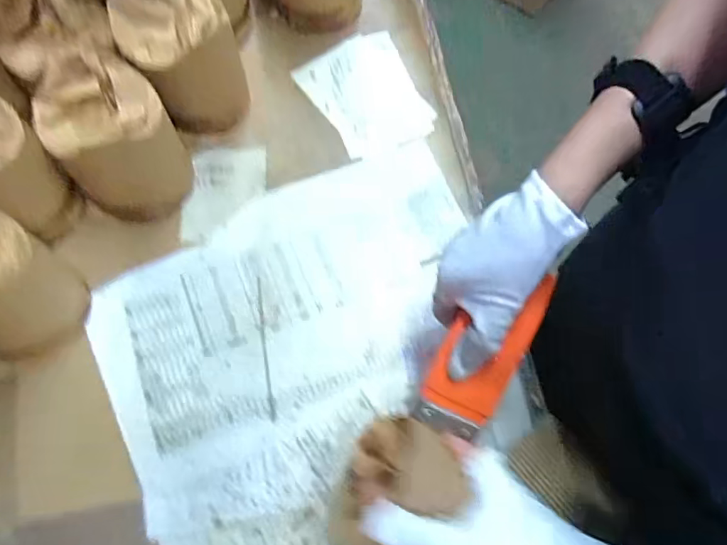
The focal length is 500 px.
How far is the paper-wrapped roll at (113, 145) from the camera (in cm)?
47.1
